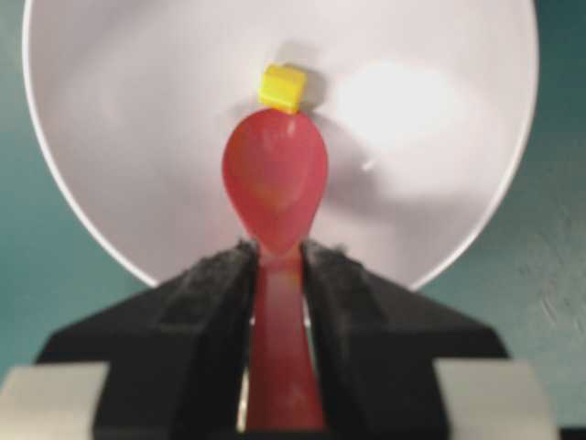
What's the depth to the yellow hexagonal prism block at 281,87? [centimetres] around 21.3 centimetres
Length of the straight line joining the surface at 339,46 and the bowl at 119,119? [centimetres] around 8.4 centimetres
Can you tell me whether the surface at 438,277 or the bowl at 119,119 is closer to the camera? the bowl at 119,119
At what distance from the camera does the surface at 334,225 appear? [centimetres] around 21.9 centimetres
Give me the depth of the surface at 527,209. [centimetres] around 23.5 centimetres
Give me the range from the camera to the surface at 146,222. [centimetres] around 21.4 centimetres
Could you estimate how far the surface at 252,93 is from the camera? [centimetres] around 22.8 centimetres
